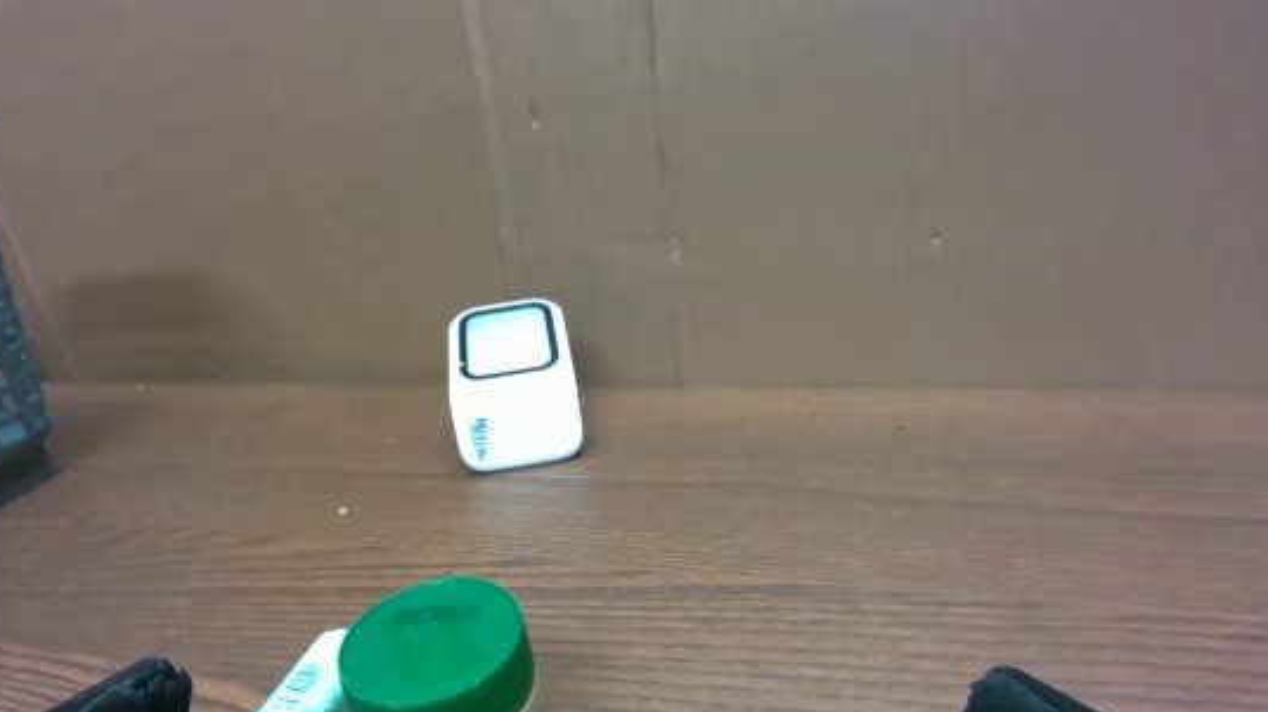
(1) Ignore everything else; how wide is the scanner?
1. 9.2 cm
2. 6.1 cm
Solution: 1
